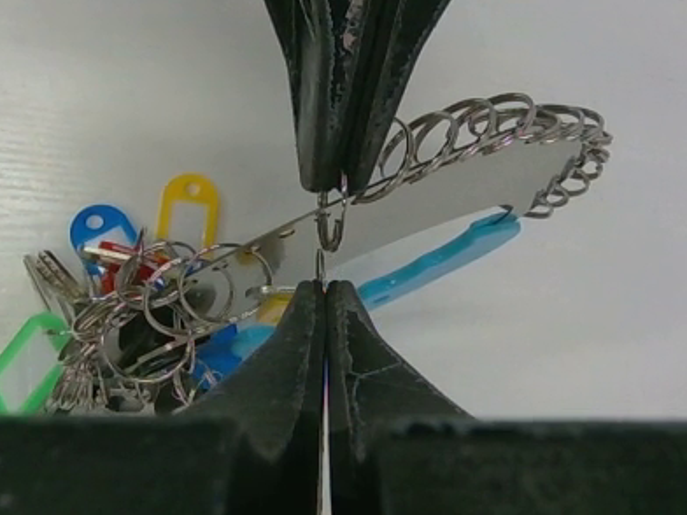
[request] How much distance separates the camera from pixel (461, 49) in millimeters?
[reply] about 337 mm
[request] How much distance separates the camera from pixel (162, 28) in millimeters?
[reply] about 276 mm
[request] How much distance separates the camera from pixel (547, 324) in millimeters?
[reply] about 332 mm
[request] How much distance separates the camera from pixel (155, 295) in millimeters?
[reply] about 173 mm
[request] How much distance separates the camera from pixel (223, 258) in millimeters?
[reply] about 167 mm
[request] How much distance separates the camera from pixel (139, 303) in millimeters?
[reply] about 172 mm
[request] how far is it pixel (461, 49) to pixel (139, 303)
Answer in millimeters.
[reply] about 229 mm
